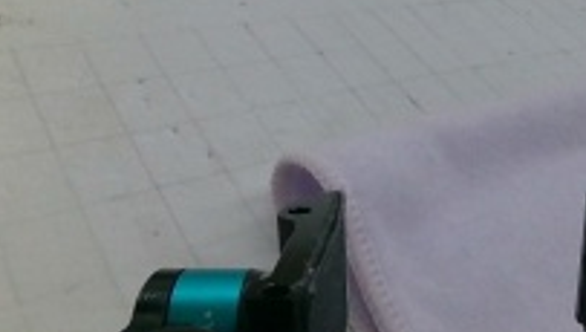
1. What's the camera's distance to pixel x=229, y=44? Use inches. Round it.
Around 9in.
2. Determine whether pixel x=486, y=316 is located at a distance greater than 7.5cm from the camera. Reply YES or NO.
YES.
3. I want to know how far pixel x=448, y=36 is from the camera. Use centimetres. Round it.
Maybe 27cm.
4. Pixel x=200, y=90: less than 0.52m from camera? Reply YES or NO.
YES.
